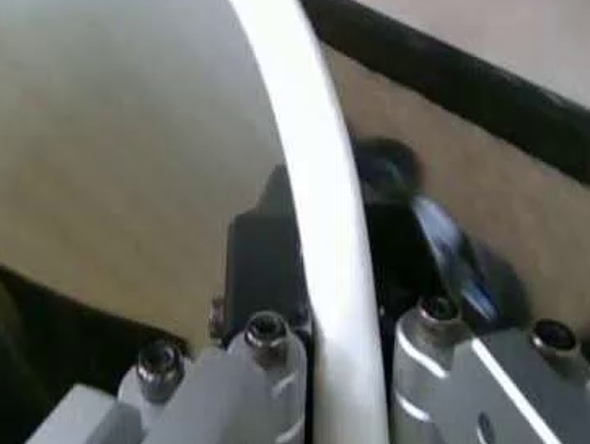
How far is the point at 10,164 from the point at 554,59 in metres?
0.288

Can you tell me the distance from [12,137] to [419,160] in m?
0.286

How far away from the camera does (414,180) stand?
40.2 cm

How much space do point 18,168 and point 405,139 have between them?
281 mm

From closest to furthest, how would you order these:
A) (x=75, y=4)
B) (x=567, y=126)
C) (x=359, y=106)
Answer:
(x=75, y=4), (x=567, y=126), (x=359, y=106)

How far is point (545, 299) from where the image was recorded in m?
0.352

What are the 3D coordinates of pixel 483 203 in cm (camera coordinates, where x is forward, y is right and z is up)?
(38.2, 13.0, 1.0)

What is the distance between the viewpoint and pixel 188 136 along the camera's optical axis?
193mm

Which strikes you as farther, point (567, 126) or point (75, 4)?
point (567, 126)

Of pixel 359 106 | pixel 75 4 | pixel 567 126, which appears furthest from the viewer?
pixel 359 106

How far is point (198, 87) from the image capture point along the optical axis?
0.173 meters

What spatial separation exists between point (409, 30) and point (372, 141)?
0.075 meters

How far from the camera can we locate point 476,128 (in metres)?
0.399

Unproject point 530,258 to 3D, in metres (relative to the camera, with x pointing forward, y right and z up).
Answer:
(0.362, 0.153, -0.017)

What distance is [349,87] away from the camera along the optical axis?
445 mm

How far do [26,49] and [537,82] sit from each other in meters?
0.283

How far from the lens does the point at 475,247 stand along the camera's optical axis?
374 millimetres

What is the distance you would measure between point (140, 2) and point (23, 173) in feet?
0.334

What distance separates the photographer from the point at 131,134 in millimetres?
203

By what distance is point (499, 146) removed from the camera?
1.280 ft

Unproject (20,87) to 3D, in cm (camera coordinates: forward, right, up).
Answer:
(20.1, -10.9, 4.0)

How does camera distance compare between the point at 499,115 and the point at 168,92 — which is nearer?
the point at 168,92

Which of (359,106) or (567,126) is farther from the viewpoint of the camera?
(359,106)
